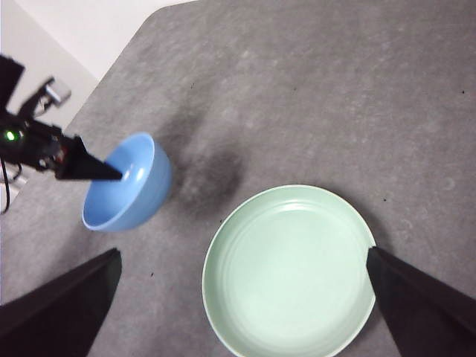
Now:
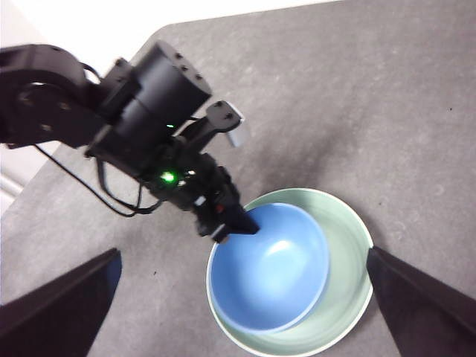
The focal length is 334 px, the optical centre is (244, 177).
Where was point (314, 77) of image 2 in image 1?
[314, 60]
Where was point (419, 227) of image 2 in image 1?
[427, 226]
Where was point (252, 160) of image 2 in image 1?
[250, 153]
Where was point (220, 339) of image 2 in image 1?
[218, 346]
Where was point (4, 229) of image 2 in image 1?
[4, 228]
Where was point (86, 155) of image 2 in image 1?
moved
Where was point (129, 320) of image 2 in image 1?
[127, 324]
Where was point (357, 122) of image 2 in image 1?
[360, 109]
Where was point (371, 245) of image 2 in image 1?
[372, 245]
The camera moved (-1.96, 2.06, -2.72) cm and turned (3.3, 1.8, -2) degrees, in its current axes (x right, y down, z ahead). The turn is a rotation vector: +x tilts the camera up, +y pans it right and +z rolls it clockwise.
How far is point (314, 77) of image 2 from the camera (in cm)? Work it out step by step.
Same point in image 1: (314, 60)
Lens distortion: small
Corrected for the turn = (314, 60) rotated by (-3.3, -1.8, 2) degrees = (306, 84)
Parallax in x = 306 - 314 = -8 px, too small to triangulate
Depth ≈ 60.2 cm
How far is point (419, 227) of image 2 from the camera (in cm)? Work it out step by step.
Same point in image 1: (427, 226)
Lens distortion: small
Corrected for the turn = (427, 226) rotated by (-3.3, -1.8, 2) degrees = (413, 251)
Parallax in y = 251 - 227 = 24 px
Pixels from centre = 251 - 177 = 74 px
Depth = (focal length * move down - pixels from centre * move ahead) / parallax = (334 * 2.06 - 74 * (-2.72)) / 24 = (688.04 - (-201.28)) / 24 = 889.32 / 24 = 37.1 cm
